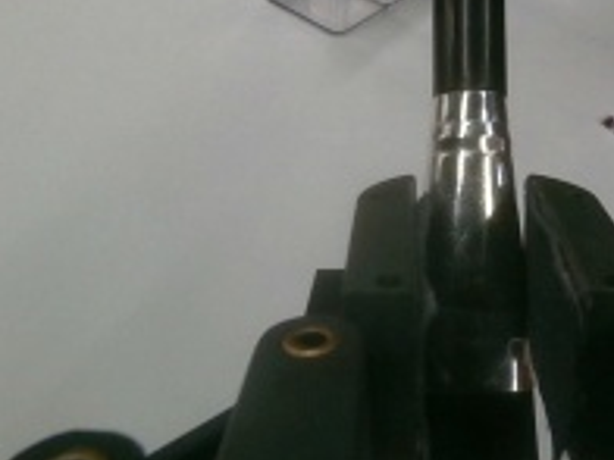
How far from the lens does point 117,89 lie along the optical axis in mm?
332

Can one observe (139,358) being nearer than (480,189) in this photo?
No

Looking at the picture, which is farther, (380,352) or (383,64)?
(383,64)

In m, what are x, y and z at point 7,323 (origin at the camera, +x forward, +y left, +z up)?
(0.250, 0.100, -0.032)

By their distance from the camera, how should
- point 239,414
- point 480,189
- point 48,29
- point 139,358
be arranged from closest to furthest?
point 239,414, point 480,189, point 139,358, point 48,29

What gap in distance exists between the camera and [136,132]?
0.312m

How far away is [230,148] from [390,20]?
0.135 metres

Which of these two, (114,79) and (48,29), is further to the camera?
(48,29)

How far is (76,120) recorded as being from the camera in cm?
31.7

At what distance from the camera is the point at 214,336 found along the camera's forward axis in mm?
247

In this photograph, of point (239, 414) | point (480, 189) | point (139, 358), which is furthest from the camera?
point (139, 358)

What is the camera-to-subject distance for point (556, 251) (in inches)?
3.15

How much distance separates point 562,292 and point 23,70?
0.320 meters

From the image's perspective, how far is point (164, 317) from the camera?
252mm

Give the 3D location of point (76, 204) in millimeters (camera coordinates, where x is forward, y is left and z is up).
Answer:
(285, 90, 10)

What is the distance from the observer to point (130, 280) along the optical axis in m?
0.262

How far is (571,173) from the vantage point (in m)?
0.301

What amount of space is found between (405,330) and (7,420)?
190mm

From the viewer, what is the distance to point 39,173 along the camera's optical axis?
0.969 feet

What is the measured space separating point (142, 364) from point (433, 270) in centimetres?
17.2

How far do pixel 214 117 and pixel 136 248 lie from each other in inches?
3.16

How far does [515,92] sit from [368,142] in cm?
8.9

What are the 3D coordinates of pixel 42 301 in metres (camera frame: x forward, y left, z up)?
(0.255, 0.091, -0.025)
